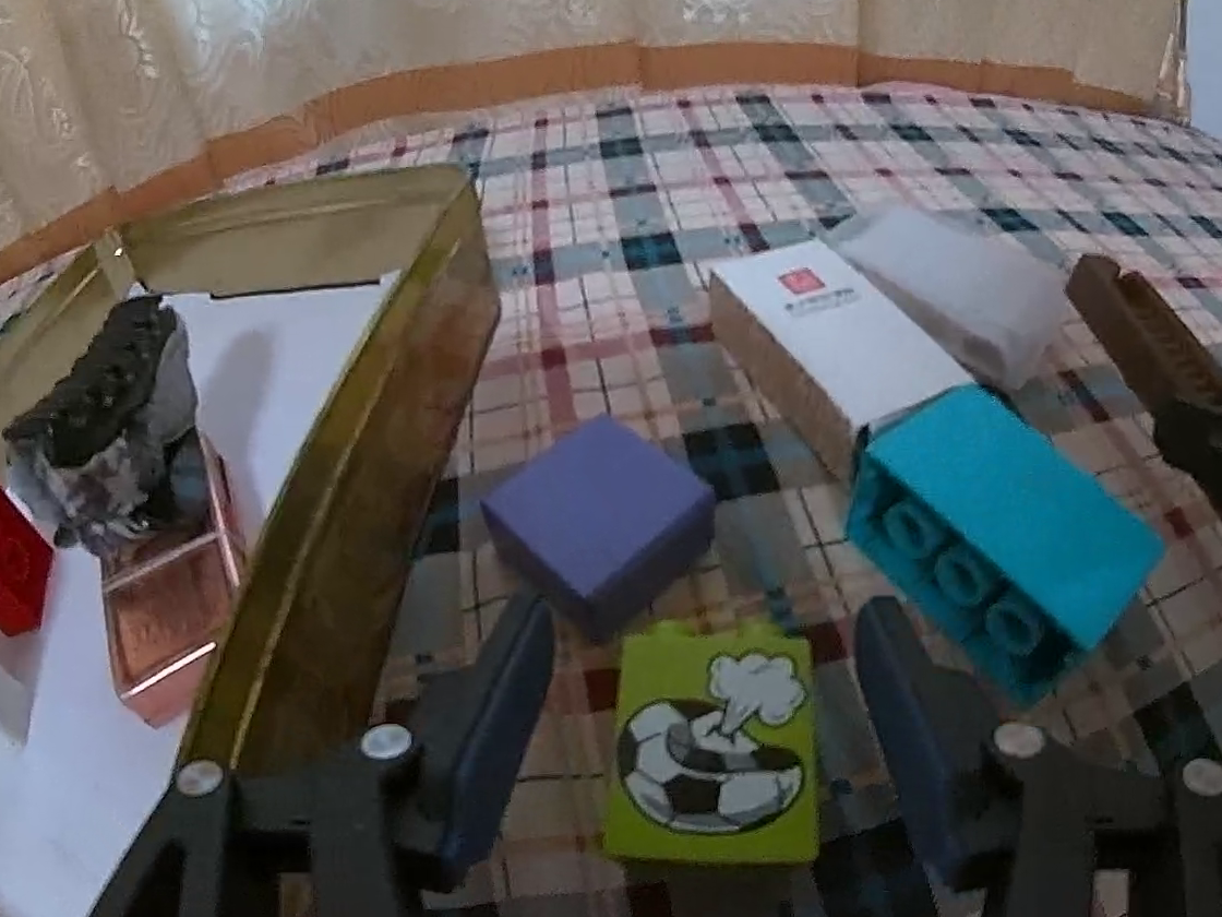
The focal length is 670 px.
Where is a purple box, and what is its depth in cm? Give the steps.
Position in the image: (601, 515)
Edges: (537, 455), (668, 586)
Size in pixels = √((668 − 537)² + (586 − 455)²) = 185 px
Real size ≈ 4.1 cm
Depth = focal length × real size / size in pixels = 670 × 4.1 / 185 = 14.8 cm
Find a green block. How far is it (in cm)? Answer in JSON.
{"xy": [716, 755], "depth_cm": 9.6}
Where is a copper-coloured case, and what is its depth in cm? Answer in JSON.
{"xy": [165, 624], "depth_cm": 11.1}
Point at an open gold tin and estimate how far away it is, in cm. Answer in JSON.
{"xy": [361, 461], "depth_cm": 12.5}
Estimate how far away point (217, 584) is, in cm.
12.0
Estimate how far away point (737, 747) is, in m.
0.10
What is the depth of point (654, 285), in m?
0.23
